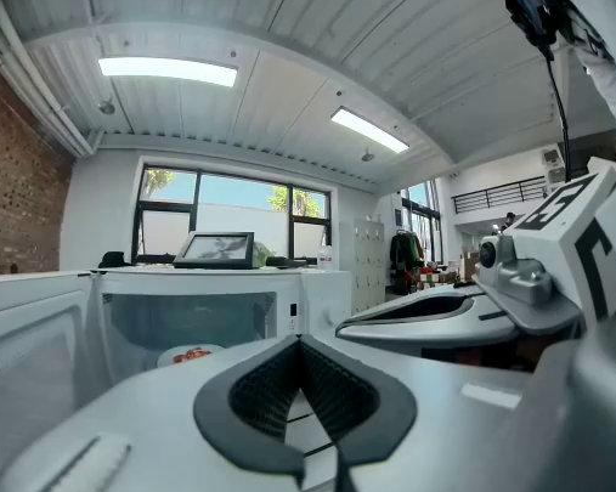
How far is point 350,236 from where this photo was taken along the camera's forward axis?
3247mm

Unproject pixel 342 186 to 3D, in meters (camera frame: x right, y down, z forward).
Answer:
(0.697, -1.220, 3.635)

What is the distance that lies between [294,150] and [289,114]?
803 millimetres

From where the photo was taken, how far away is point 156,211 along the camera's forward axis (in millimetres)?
2186

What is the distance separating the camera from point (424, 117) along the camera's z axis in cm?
185.0

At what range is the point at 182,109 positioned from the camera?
1.63 metres

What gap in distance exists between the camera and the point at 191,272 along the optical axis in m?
0.24

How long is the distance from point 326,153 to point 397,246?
2456 mm

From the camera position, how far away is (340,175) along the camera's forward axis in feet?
11.75

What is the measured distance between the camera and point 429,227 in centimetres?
453.4

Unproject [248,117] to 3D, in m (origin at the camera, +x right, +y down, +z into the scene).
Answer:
(-0.737, -1.630, 1.979)

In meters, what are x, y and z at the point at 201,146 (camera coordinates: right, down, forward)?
(-1.552, -1.472, 2.268)

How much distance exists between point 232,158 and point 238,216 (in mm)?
930

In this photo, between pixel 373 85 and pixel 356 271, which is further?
pixel 356 271

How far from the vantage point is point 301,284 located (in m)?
0.32

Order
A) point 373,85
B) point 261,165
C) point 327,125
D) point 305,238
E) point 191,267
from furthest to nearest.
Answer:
point 305,238
point 261,165
point 327,125
point 373,85
point 191,267

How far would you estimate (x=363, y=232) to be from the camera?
3259 millimetres

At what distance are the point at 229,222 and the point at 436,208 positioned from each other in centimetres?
524.1

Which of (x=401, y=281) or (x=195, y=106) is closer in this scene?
(x=195, y=106)

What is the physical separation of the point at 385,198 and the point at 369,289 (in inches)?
91.62

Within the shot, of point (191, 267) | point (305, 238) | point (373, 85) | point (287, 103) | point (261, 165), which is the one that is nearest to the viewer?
point (191, 267)

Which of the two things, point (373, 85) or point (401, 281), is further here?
point (401, 281)

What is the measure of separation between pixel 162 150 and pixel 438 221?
626.0 cm
